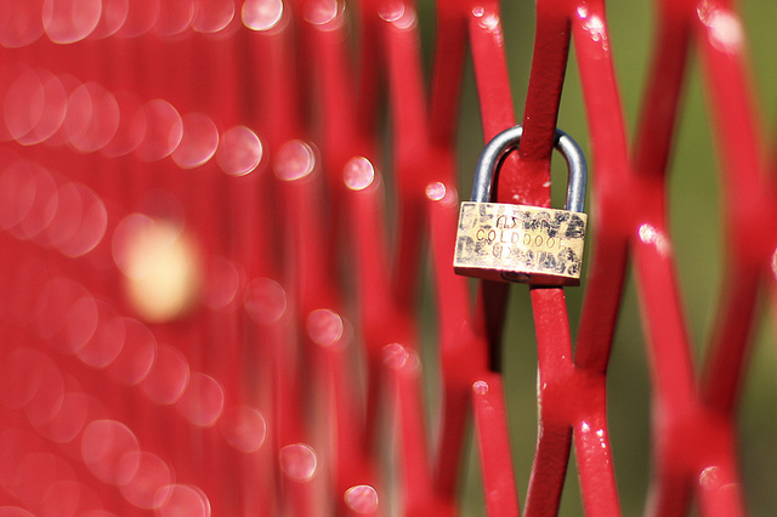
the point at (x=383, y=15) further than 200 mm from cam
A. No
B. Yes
B

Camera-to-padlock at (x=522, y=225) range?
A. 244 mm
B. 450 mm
B

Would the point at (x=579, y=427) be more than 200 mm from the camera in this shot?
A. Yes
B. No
A

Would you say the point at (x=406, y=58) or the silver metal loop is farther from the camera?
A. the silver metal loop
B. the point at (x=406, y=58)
B

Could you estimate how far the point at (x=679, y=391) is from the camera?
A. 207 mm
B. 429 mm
B

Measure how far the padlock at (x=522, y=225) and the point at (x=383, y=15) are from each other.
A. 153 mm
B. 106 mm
A

